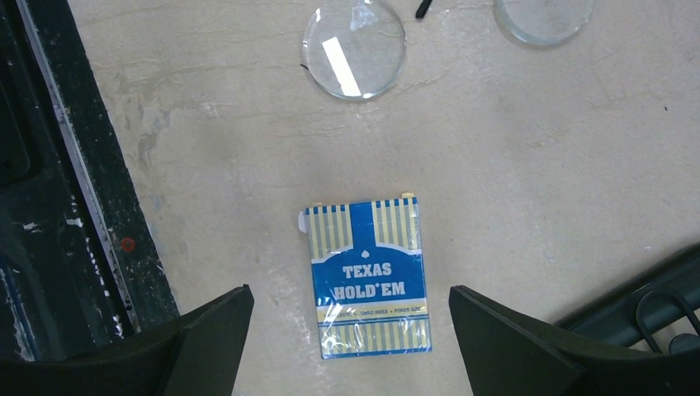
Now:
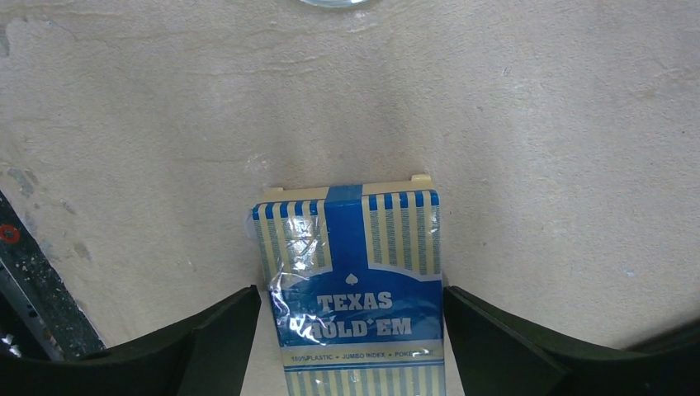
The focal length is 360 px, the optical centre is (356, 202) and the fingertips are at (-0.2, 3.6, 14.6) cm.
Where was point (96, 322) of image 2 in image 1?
[181, 304]
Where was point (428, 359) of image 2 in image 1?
[417, 314]
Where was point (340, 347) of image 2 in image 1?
[357, 306]
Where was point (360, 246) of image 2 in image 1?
[370, 231]
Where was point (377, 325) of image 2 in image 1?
[382, 288]
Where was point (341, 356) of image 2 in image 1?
[357, 313]
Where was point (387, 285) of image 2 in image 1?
[388, 257]
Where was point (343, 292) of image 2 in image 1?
[360, 264]
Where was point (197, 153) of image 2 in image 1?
[269, 182]
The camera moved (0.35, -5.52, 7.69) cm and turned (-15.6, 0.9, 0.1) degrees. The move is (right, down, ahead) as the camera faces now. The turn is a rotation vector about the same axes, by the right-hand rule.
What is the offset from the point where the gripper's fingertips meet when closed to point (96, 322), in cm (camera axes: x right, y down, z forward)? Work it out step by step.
In image 1: (181, 304)
Lens distortion: small
Without the rotation = (181, 304) rotated by (15.6, -0.9, -0.1) degrees = (181, 204)
Parallax in y = 204 − 322 = -118 px
Pixels from centre = 204 − 202 = 2 px
Depth = (focal length × move down − pixels from centre × move ahead) / parallax = (360 × (-5.52) − 2 × 7.69) / (-118) = (-1987.2 − 15.38) / (-118) = -2002.58 / (-118) = 17.0 cm
Right of the camera ≈ -12.5 cm
Down from the camera ≈ 5.8 cm
Offset = (right, down, depth) − fingertips = (-12.5, 5.8, 17.0) − (-0.2, 3.6, 14.6) = (-12.3, 2.2, 2.4) cm
Between the fingers? no
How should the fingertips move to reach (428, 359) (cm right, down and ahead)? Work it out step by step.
In image 1: (417, 314)
Lens distortion: small
Without the rotation = (417, 314) rotated by (15.6, -0.9, -0.1) degrees = (409, 212)
Parallax in y = 212 − 359 = -147 px
Pixels from centre = 212 − 202 = 10 px
Depth = (focal length × move down − pixels from centre × move ahead) / parallax = (360 × (-5.52) − 10 × 7.69) / (-147) = (-1987.2 − 76.9) / (-147) = -2064.1 / (-147) = 14.0 cm
Right of the camera = (x − centre x) × depth / focal length = (428 − 356) × 14.0 / 360 = 2.8 cm
Down from the camera = (y − centre y) × depth / focal length = (359 − 202) × 14.0 / 360 = 6.1 cm
Offset = (right, down, depth) − fingertips = (2.8, 6.1, 14.0) − (-0.2, 3.6, 14.6) = (3.0, 2.5, -0.6) cm
Between the fingers? maybe
